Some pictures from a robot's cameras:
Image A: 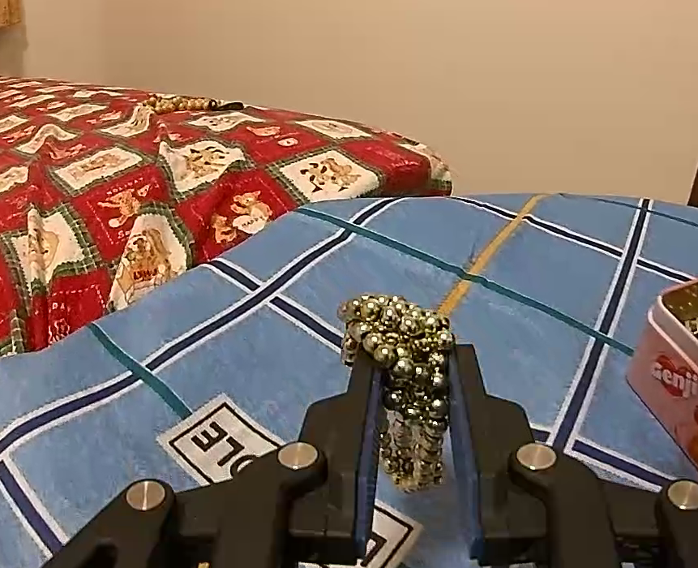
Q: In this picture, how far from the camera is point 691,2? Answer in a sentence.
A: Its depth is about 82.1 cm.
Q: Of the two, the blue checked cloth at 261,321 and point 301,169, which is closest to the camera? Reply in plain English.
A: The blue checked cloth at 261,321, by the look of it.
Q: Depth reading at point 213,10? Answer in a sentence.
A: It's 149.2 cm away.
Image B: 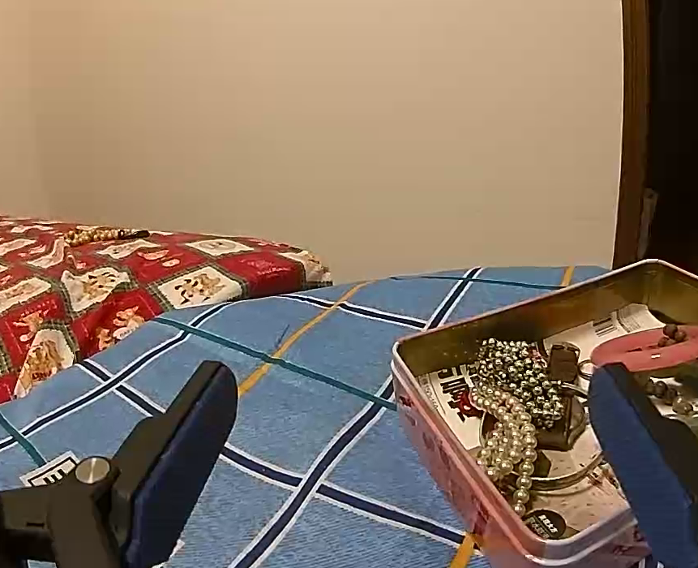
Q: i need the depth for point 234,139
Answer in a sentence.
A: It's 151.9 cm away.
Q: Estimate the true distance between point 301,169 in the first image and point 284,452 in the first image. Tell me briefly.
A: Best guess: 35.4 cm.
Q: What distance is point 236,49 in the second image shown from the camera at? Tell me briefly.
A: About 139.2 cm from the camera.
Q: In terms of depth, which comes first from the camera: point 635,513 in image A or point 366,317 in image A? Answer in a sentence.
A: Point 635,513 in image A is closer to the camera.
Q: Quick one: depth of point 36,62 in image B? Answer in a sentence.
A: It's about 178.0 cm away.
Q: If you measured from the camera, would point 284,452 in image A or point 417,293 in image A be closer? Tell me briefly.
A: Going with point 284,452 in image A.
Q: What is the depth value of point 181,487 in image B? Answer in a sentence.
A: The camera is 8.6 cm from point 181,487 in image B.
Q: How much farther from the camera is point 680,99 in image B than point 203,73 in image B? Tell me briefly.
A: Estimated 66.9 cm.
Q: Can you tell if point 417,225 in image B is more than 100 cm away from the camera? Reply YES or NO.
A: YES
